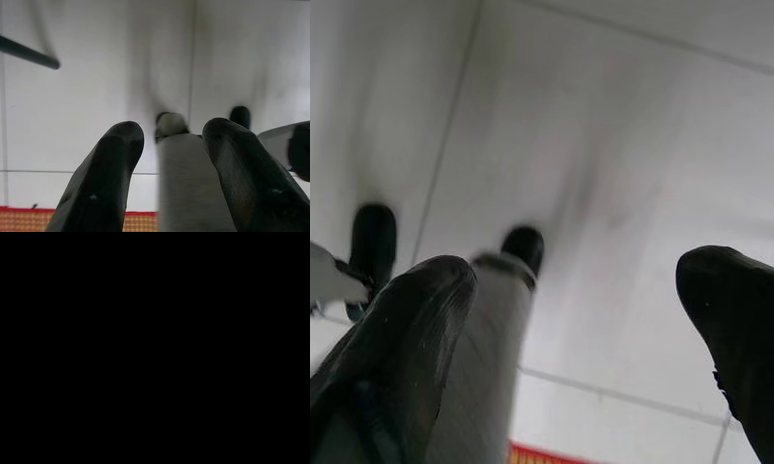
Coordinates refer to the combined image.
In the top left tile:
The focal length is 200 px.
Operator: How far does the surface at column 254, row 98 lie from the point of view of this shot (m)? Reply in plain English.
Robot: The surface at column 254, row 98 has a depth from the camera of 0.622 meters.
Operator: Which one is closer up, the surface at column 147, row 104 or the surface at column 62, row 198? Reply in plain English.
Robot: Weighing the surface at column 147, row 104 against the surface at column 62, row 198 for camera distance, the nearer is the surface at column 62, row 198.
Operator: Camera distance of the surface at column 261, row 118 (m)? Reply in plain English.
Robot: The distance between the lens and the surface at column 261, row 118 is 0.622 meters.
Operator: Along the viewing direction, how far away is the surface at column 182, row 80 (m)? Reply in plain English.
Robot: The depth of the surface at column 182, row 80 is 0.610 meters.
Operator: The surface at column 6, row 71 closer than 0.4 meters to the lens?
Robot: no
Operator: What's the depth of the surface at column 159, row 69 in this frame (m)? Reply in plain English.
Robot: From where the picture was taken, the surface at column 159, row 69 is about 0.605 meters away.
